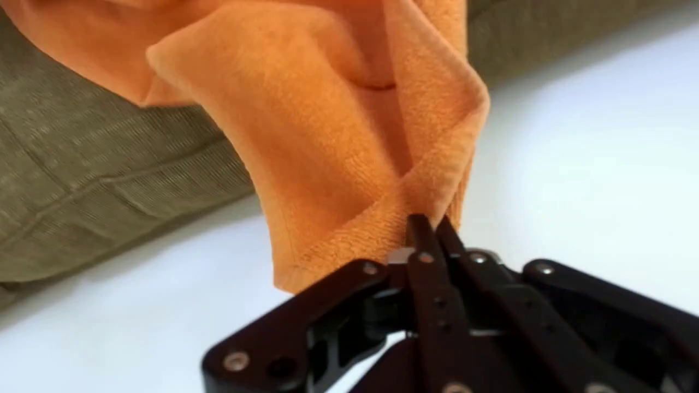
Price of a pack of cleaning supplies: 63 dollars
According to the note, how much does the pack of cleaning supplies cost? The pack of cleaning supplies costs 63 dollars.
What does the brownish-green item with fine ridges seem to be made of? It seems to be made of a ribbed fabric, like corduroy.
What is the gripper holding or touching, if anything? The gripper is at the lower end of a soft orange cloth and seems to be pinching it.
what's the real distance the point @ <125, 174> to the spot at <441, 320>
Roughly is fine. They're about 0.44 meters apart.
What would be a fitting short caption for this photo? Black gripper with an orange cloth
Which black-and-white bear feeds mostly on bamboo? The giant panda
